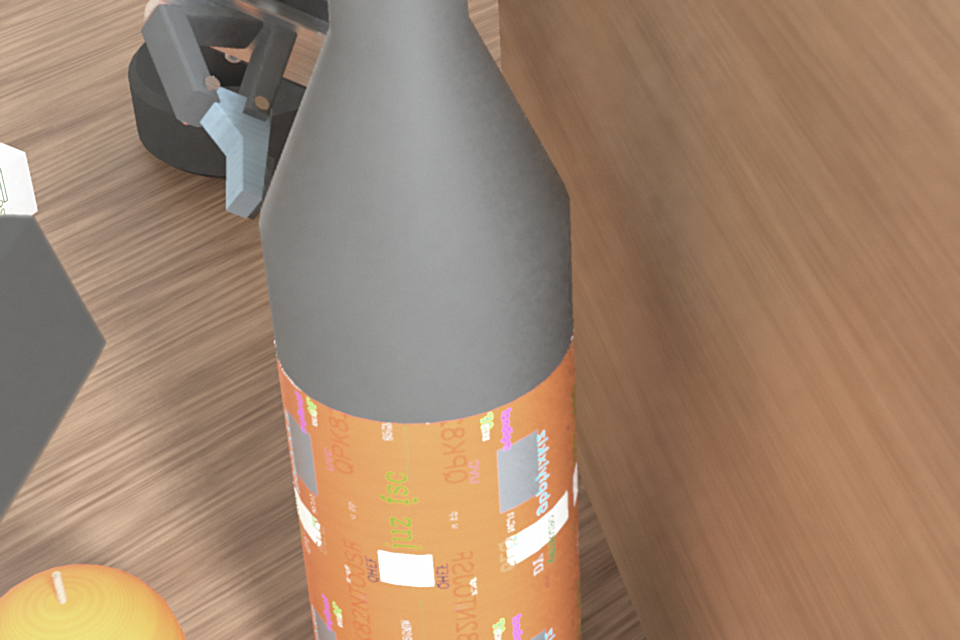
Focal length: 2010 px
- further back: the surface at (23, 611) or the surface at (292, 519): The surface at (292, 519)
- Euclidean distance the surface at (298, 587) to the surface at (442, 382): 0.199 m
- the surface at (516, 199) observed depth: 0.465 m
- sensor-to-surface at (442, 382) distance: 0.475 m
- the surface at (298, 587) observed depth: 0.653 m
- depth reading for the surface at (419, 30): 0.444 m
